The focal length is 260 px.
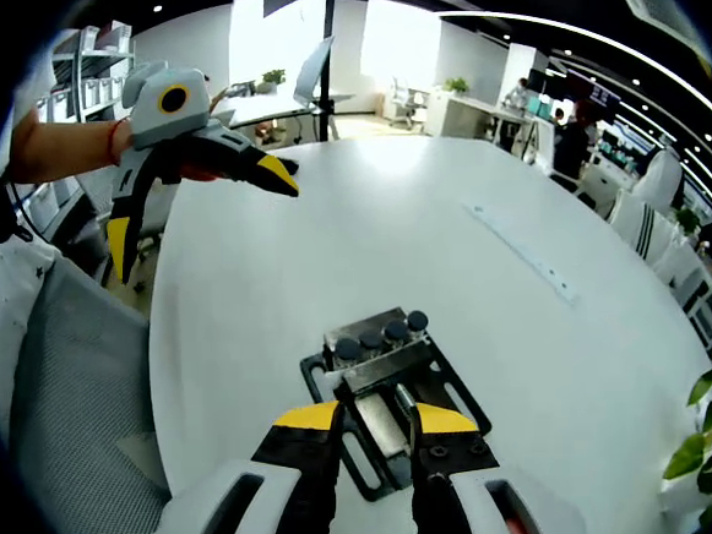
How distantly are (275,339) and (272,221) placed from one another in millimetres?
222

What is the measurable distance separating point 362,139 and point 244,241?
566 mm

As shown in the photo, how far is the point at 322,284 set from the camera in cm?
31.9

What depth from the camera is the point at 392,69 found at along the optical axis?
374.1cm

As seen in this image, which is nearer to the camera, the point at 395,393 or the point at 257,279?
the point at 395,393

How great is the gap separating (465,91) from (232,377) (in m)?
4.742

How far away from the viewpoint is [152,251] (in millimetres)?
1336

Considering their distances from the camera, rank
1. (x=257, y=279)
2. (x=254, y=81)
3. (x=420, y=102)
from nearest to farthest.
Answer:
(x=257, y=279), (x=254, y=81), (x=420, y=102)

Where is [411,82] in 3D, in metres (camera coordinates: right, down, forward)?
(0.974, -3.521, 3.960)

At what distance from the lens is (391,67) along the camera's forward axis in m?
3.726

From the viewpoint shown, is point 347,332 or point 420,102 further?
point 420,102

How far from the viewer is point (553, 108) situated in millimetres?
2437

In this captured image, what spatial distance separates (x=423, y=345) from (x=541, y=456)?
18.4cm

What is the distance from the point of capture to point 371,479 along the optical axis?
0.531ft

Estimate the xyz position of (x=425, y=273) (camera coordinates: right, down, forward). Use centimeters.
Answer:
(9.4, 0.9, 34.1)

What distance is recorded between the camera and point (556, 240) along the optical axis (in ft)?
1.442

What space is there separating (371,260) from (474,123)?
4.313 meters

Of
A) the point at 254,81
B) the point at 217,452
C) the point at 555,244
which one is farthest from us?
the point at 254,81

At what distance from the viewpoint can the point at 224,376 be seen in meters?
0.223

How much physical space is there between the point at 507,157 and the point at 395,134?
3.144 metres

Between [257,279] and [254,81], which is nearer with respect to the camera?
[257,279]

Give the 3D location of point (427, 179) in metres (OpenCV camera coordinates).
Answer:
(0.161, -0.204, 0.564)

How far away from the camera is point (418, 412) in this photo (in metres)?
0.089
